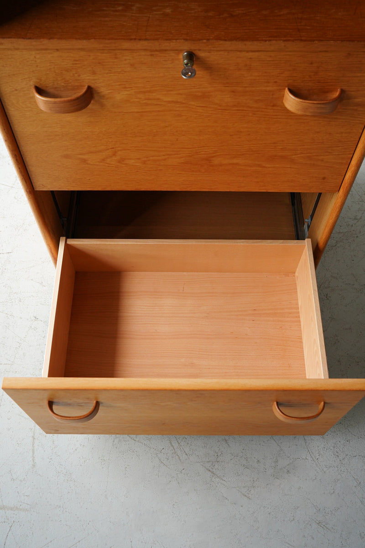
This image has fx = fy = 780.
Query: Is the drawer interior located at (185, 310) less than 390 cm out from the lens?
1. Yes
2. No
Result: 1
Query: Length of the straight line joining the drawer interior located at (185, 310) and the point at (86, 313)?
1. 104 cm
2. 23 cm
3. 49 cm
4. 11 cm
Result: 2
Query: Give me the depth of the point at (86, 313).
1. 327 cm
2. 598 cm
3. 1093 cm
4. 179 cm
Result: 4
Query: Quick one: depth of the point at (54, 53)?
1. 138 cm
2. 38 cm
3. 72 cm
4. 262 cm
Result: 1
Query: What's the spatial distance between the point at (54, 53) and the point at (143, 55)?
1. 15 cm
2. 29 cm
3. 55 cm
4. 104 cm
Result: 1
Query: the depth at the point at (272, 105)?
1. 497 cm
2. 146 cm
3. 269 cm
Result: 2
